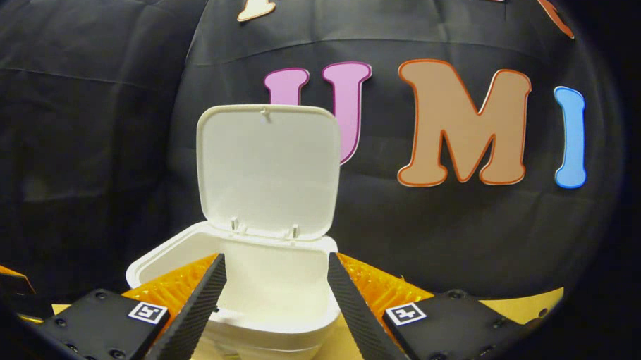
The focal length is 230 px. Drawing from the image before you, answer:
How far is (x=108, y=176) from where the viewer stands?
54.2 centimetres

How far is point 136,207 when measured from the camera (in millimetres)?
647

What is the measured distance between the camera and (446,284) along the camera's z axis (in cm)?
49.2

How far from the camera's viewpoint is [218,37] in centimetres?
67.3

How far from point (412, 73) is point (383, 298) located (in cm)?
54.3

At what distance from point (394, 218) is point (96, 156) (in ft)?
3.169

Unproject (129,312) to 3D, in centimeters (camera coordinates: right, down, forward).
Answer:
(-6.9, 6.1, 5.1)

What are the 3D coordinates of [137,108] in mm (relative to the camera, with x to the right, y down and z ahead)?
(-597, -279, 561)

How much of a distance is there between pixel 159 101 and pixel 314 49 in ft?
1.938

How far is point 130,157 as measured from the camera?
57.8 cm

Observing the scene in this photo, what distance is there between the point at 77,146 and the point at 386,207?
1.065 meters

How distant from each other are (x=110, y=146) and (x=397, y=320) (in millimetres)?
867

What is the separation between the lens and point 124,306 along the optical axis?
0.053 metres

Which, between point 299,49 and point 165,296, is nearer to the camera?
point 165,296

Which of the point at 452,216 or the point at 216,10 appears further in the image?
the point at 216,10

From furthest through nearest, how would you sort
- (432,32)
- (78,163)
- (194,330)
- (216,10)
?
(216,10)
(78,163)
(432,32)
(194,330)

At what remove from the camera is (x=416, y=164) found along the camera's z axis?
0.502m

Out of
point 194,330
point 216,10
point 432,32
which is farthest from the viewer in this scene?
point 216,10

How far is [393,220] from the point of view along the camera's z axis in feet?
1.789

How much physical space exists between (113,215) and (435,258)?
3.364ft

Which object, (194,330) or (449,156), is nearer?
(194,330)

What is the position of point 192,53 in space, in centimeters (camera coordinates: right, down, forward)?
(-49.4, -59.7, 71.3)

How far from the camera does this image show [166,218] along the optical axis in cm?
72.3
